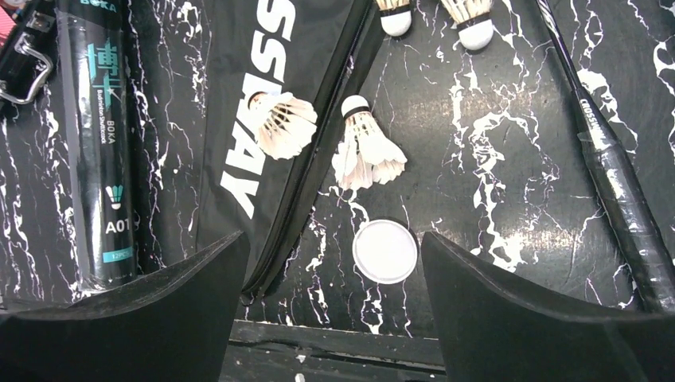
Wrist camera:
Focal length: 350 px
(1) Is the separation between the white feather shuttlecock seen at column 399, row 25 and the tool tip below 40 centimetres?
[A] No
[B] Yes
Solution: [B]
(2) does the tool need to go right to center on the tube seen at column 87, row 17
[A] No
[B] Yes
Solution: [A]
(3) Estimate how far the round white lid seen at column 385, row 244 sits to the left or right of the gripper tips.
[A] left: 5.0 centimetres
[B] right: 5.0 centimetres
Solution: [B]
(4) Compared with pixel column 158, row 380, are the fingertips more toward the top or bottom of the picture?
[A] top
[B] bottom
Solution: [A]
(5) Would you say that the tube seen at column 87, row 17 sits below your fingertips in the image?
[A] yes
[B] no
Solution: [B]
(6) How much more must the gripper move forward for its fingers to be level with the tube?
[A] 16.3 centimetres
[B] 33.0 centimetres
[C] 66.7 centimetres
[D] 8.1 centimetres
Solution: [B]
